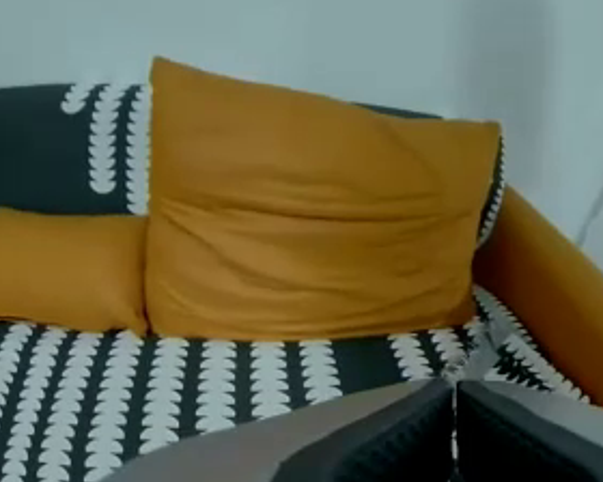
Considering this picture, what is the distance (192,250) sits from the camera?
47.0 centimetres

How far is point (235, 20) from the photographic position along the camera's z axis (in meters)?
0.500

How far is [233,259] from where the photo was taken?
0.462 m

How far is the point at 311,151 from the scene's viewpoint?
1.429 feet

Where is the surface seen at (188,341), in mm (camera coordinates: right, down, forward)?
(-165, 139, 490)

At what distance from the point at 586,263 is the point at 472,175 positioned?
0.786 ft

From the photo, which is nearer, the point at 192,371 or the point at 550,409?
the point at 550,409

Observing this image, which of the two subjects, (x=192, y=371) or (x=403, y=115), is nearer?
(x=192, y=371)

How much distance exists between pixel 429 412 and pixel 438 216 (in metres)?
0.396

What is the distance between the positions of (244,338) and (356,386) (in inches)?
6.68

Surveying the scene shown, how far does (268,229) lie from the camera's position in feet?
1.477

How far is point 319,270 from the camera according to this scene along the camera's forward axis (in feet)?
1.493

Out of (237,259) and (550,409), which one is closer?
(550,409)

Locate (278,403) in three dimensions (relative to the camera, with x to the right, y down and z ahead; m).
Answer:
(-0.038, 0.199, 0.407)

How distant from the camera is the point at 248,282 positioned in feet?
1.527

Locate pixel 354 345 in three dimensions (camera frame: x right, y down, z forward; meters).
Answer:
(0.070, 0.154, 0.474)

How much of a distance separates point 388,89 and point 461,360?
0.489 m

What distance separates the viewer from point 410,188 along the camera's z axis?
43.1 centimetres

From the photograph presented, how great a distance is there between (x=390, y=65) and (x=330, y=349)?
1.593 feet

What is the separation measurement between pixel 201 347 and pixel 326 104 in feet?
1.253

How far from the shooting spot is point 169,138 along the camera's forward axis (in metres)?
0.443
